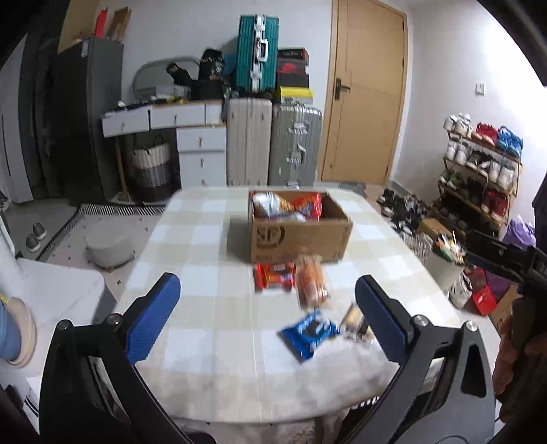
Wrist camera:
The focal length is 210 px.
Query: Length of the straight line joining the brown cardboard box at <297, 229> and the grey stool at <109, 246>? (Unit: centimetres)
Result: 109.3 centimetres
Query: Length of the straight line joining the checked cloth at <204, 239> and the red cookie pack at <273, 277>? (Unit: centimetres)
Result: 23.8 centimetres
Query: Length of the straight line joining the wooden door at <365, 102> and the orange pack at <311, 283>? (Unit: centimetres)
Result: 245.0 centimetres
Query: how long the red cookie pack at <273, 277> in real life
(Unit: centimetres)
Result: 9.0 centimetres
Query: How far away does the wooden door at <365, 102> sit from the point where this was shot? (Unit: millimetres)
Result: 2044 millimetres
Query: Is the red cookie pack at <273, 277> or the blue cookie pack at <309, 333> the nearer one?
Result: The blue cookie pack
